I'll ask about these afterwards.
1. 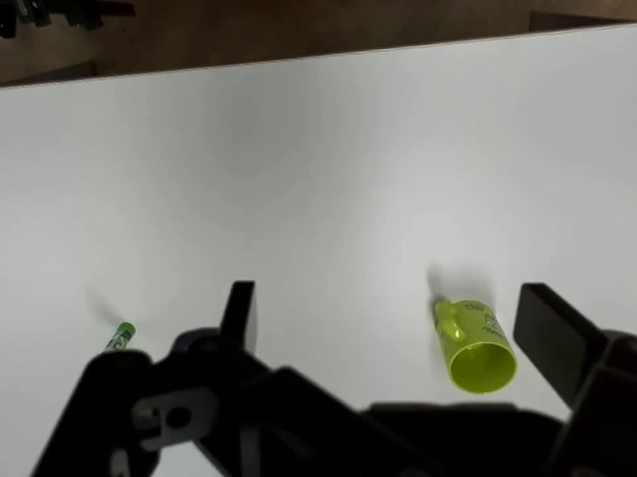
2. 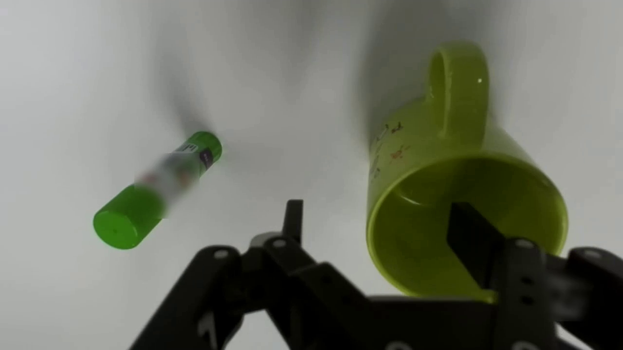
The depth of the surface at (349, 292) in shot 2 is 9.0 centimeters.
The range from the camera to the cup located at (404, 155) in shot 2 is 17.1 centimeters.
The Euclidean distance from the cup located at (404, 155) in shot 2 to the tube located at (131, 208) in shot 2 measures 14.4 centimeters.
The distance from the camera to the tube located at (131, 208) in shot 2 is 19.0 centimeters.
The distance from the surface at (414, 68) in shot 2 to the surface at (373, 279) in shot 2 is 17.7 centimeters.
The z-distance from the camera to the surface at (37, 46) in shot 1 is 150.0 centimeters.
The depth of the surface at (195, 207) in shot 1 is 65.0 centimeters.
